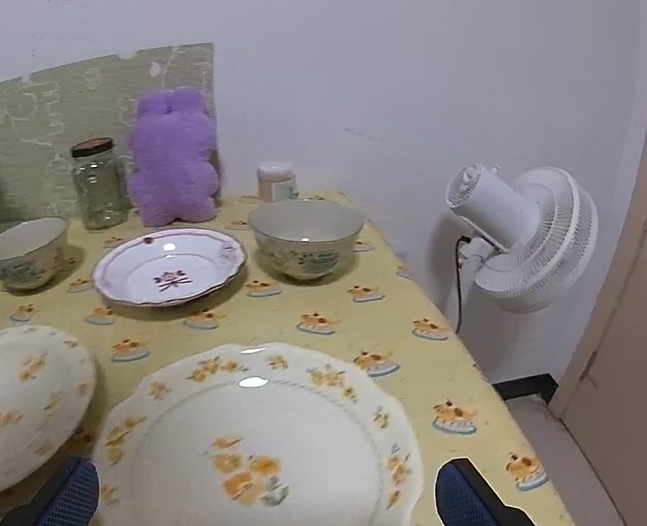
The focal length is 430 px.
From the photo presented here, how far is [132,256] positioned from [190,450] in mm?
301

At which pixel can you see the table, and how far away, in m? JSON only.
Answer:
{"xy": [470, 415], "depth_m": 0.322}

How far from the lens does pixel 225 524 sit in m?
0.221

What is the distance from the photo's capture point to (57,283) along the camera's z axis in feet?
1.542

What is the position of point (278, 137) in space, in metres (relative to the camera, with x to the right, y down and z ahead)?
(-0.072, -0.222, 0.719)

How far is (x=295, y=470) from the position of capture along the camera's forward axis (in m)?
0.261

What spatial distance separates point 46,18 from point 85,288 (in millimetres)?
474

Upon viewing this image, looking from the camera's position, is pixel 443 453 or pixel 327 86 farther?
pixel 327 86

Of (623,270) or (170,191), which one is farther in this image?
(623,270)

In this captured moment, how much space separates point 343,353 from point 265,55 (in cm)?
51.9

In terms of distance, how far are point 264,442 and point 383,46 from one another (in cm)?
67.5

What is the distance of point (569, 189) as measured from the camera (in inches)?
25.06

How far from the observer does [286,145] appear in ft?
2.396

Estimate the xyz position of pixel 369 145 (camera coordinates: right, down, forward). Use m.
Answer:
(0.087, -0.218, 0.769)

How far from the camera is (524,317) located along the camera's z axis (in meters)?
1.116

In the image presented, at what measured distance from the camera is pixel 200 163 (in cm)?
60.9

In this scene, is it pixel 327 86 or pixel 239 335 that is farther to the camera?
pixel 327 86

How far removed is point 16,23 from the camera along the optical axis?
487 mm

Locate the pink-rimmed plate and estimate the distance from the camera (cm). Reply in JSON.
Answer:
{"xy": [170, 266], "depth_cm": 49.6}
